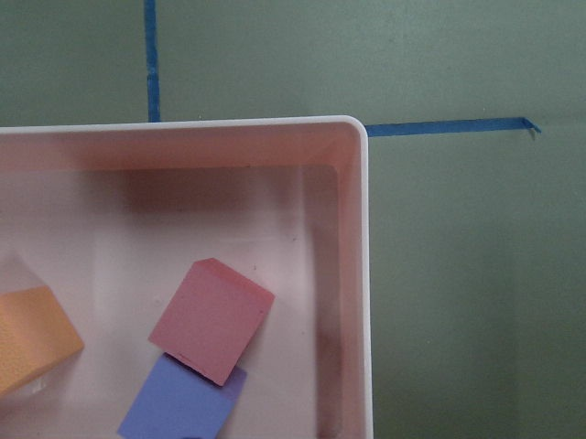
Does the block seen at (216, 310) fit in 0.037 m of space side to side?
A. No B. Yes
A
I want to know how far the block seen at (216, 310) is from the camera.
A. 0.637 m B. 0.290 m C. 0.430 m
B
